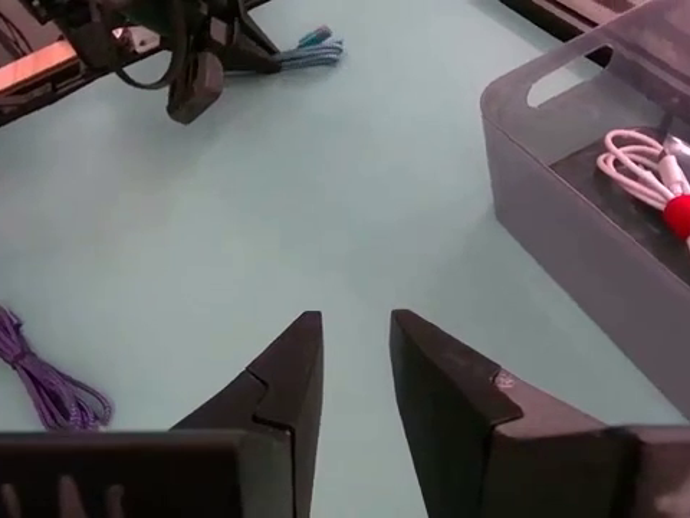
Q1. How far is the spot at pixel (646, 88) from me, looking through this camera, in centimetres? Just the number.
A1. 29.9

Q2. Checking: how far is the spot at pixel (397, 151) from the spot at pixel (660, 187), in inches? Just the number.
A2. 6.5

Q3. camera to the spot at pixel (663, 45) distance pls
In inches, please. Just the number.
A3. 10.4

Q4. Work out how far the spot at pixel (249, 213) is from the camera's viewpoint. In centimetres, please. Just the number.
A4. 34.6

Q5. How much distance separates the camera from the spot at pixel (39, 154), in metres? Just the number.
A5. 0.449

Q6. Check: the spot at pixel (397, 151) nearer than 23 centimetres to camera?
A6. No.

